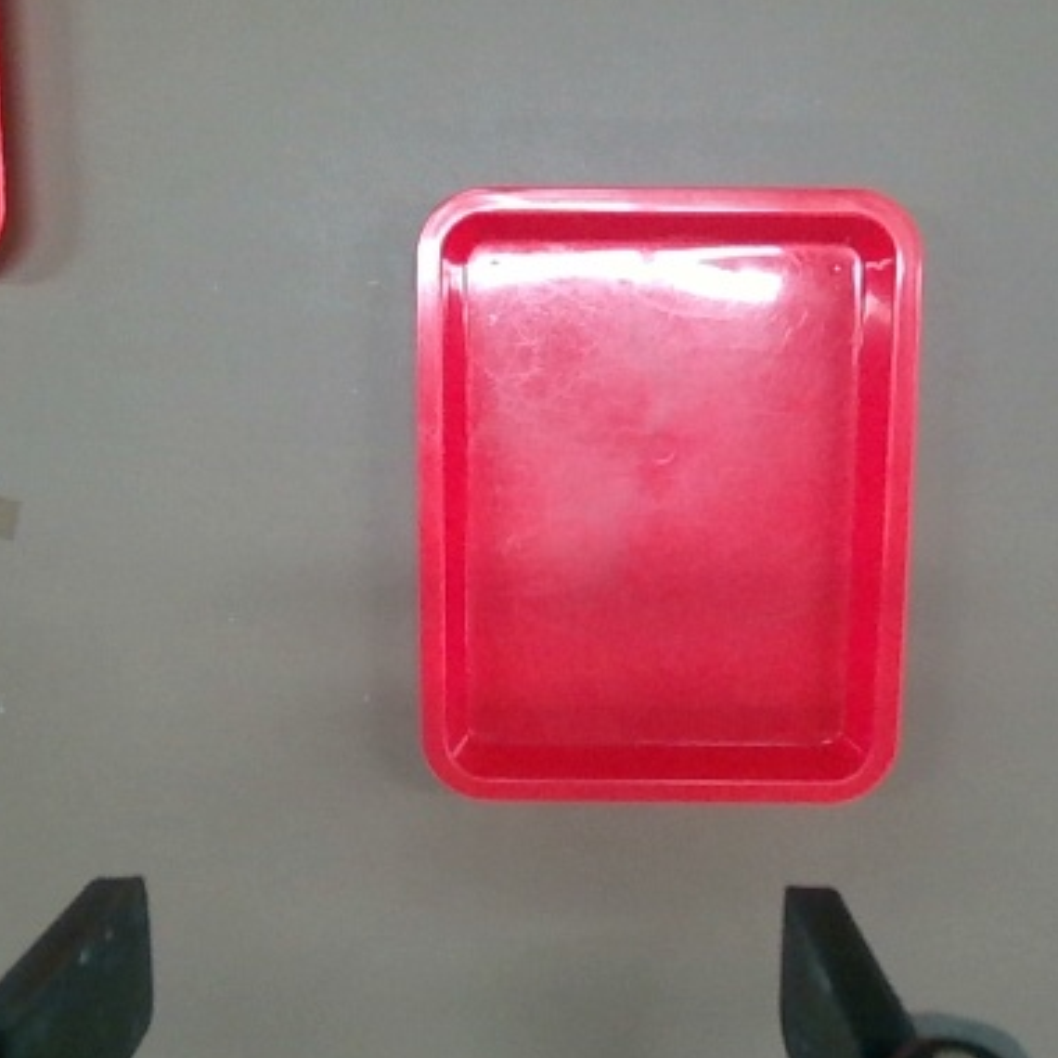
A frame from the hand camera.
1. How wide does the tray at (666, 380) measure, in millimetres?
~265 millimetres.
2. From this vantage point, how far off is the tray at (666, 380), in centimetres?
~59.9 centimetres.
